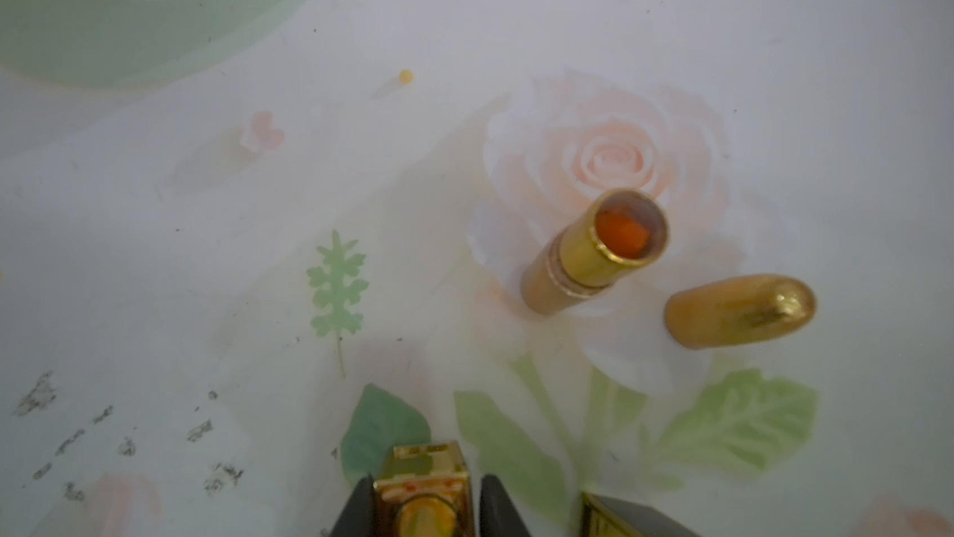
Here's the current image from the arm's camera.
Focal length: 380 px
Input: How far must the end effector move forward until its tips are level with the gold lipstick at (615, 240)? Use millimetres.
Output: The forward offset of the gold lipstick at (615, 240) from the gripper's fingertips along the gripper's axis is 13 millimetres.
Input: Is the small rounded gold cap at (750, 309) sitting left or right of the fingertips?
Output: The small rounded gold cap at (750, 309) lies to the gripper's right.
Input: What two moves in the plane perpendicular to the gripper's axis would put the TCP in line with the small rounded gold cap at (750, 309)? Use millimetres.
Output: The alignment correction needed for the small rounded gold cap at (750, 309) in the gripper's own frame is 87 millimetres right and 34 millimetres up.
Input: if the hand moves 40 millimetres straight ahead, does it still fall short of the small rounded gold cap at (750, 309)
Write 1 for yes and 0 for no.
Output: 0
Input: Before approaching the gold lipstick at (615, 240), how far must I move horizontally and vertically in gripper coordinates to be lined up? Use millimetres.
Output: The alignment correction needed for the gold lipstick at (615, 240) in the gripper frame is 39 millimetres right and 58 millimetres up.
